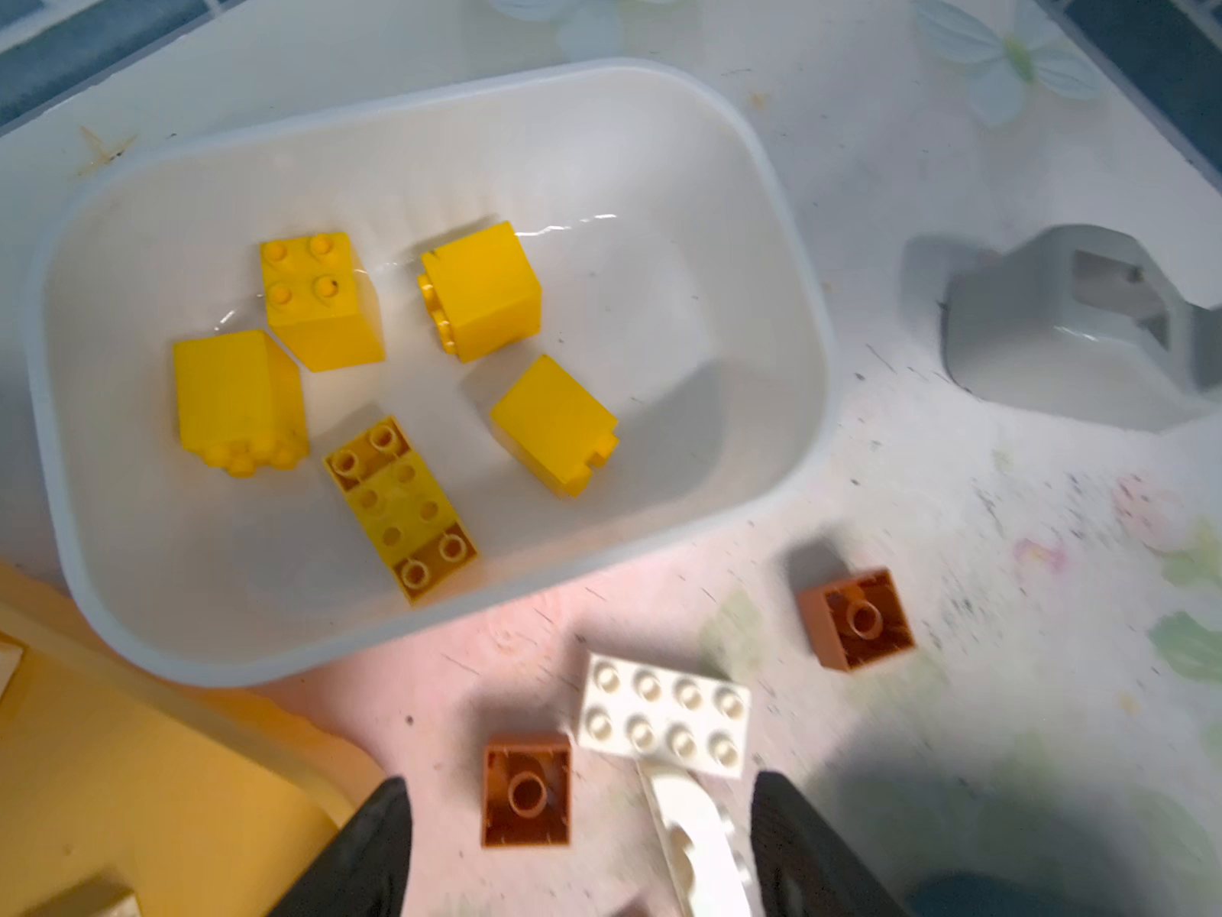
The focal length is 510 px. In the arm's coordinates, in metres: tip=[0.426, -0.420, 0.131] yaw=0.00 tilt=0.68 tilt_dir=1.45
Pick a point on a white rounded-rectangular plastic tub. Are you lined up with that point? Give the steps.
White rounded-rectangular plastic tub: pixel (778, 318)
Where the gripper would land, going straight down: (547, 692)
Error right in the picture ≈ 0.083 m
Error up in the picture ≈ 0.131 m
Picture right, in the arm's axes = (cos(yaw), sin(yaw)) = (cos(0.00), sin(0.00)) = (1.000, 0.000)
Picture up, in the arm's axes = (-sin(yaw), cos(yaw)) = (0.000, 1.000)
Move = error right × picture right + error up × picture up = 0.083 × (1.000, 0.000) + 0.131 × (0.000, 1.000) = (0.083, 0.131) m
Target = tip + move = (0.426, -0.420) + (0.083, 0.131) = (0.509, -0.289) m
Length of the move = √(0.083² + 0.131²) = 0.155 m
Lined up (within 0.02 m)? 0.155 ≥ 0.02, so no
